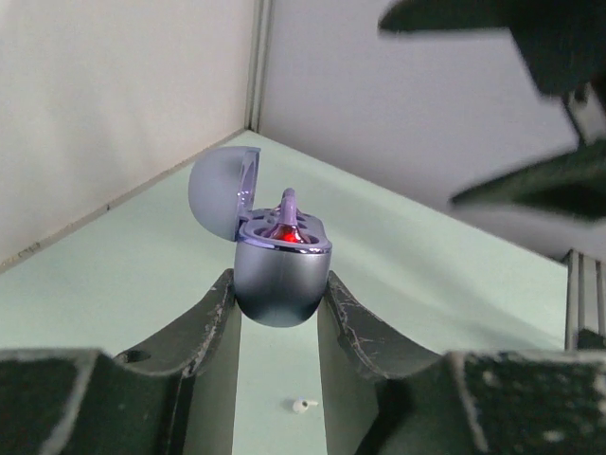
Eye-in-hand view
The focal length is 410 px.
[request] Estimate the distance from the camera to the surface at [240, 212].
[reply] 11.3cm.
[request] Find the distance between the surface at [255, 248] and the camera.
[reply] 10.8cm.
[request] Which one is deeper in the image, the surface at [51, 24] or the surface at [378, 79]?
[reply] The surface at [378, 79].
